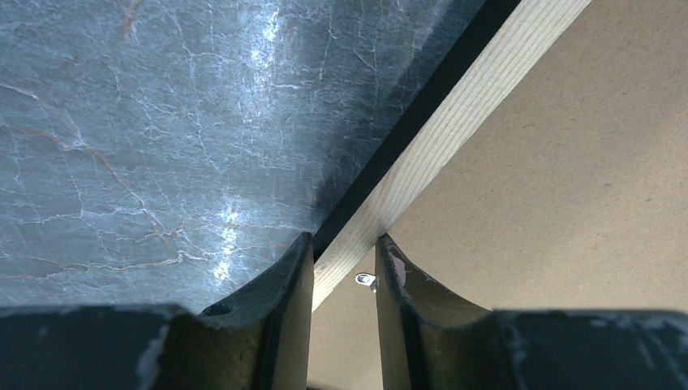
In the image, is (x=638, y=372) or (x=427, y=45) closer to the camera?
(x=638, y=372)

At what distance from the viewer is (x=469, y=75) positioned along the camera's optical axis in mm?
105

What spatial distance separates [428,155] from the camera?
11.8cm

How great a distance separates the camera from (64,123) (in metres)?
0.13

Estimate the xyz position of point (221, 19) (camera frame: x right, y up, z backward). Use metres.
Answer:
(-0.040, 0.054, -0.107)

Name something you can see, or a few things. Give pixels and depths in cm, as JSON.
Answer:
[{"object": "small metal clip", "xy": [366, 279], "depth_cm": 17.6}]

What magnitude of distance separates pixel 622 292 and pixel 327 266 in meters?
0.15

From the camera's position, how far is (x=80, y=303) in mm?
199

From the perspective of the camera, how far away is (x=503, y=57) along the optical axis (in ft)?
0.34

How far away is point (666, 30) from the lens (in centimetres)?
10.6

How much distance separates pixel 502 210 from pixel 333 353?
0.14 m

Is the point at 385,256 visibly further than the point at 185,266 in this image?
No

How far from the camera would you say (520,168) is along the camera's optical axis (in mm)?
136

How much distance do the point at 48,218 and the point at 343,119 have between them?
0.14 metres

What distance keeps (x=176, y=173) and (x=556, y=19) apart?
0.14m

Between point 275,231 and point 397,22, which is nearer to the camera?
point 397,22

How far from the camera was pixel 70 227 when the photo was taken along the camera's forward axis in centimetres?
16.2

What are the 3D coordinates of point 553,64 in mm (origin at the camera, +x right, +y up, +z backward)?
(66, 42, -112)
